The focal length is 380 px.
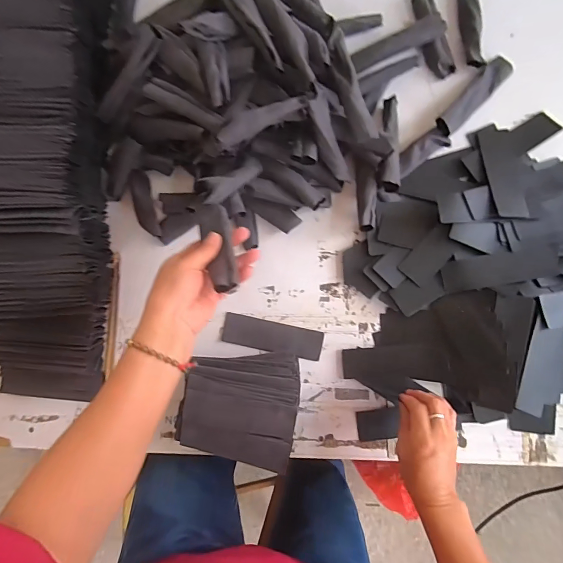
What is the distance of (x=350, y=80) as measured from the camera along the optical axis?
1.709 feet

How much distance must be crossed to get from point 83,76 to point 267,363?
18.49 inches

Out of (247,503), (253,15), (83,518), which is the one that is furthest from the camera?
(247,503)

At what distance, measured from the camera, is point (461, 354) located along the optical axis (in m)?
0.540

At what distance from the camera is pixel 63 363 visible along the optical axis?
0.669 metres

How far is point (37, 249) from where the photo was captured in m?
0.533

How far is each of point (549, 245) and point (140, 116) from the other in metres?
0.605

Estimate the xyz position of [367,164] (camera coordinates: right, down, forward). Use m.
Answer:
(0.128, -0.174, 0.579)

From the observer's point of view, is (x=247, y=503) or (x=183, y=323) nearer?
(x=183, y=323)

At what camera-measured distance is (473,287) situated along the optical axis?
21.77 inches

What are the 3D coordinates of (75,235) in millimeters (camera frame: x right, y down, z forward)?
(-279, -62, 523)

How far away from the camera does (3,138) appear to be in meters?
0.521

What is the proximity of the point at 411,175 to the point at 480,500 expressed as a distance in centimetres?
119.8

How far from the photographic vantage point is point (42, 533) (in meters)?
0.297

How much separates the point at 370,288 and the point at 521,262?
0.210m

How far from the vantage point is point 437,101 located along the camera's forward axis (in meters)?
0.607

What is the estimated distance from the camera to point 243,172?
0.525 metres

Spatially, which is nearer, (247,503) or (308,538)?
(308,538)

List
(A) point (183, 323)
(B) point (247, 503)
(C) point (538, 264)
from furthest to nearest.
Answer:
(B) point (247, 503) > (C) point (538, 264) > (A) point (183, 323)

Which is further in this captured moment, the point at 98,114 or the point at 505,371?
the point at 98,114

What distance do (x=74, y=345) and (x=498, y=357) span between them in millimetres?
682

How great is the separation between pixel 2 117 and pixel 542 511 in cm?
173.7

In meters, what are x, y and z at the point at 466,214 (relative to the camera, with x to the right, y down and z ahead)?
(0.266, -0.096, 0.554)
